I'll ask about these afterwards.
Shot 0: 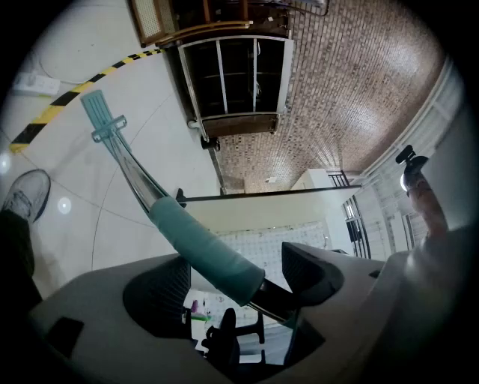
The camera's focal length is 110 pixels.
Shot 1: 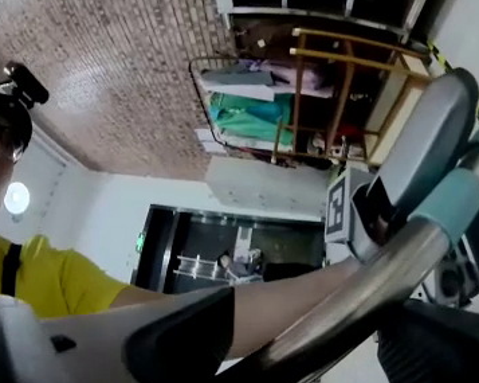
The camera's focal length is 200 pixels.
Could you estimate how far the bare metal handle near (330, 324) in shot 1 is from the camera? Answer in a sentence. The distance from the camera to the bare metal handle near (330, 324) in shot 1 is 0.06 meters.
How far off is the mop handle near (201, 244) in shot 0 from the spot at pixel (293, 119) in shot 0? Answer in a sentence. Going straight from the spot at pixel (293, 119) in shot 0 to the mop handle near (201, 244) in shot 0 covers 2.17 meters.
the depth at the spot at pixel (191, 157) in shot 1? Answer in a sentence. The estimated depth of the spot at pixel (191, 157) in shot 1 from the camera is 3.22 meters.
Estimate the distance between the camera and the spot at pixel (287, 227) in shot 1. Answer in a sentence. The depth of the spot at pixel (287, 227) in shot 1 is 3.42 meters.
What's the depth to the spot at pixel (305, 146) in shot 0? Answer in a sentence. The distance between the lens and the spot at pixel (305, 146) in shot 0 is 2.16 meters.
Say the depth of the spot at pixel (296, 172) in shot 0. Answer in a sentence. The camera sees the spot at pixel (296, 172) in shot 0 at a depth of 3.00 meters.
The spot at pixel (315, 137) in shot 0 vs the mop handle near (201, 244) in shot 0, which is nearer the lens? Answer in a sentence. Of the spot at pixel (315, 137) in shot 0 and the mop handle near (201, 244) in shot 0, the lower depth value goes to the mop handle near (201, 244) in shot 0.
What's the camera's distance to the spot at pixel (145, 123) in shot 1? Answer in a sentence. In camera coordinates, the spot at pixel (145, 123) in shot 1 has a depth of 2.64 meters.
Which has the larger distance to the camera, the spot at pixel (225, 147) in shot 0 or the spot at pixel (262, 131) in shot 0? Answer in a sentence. Of the spot at pixel (225, 147) in shot 0 and the spot at pixel (262, 131) in shot 0, the one sitting further away is the spot at pixel (225, 147) in shot 0.
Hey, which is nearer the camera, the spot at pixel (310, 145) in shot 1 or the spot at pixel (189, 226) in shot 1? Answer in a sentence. Out of the spot at pixel (310, 145) in shot 1 and the spot at pixel (189, 226) in shot 1, closest to the camera is the spot at pixel (310, 145) in shot 1.
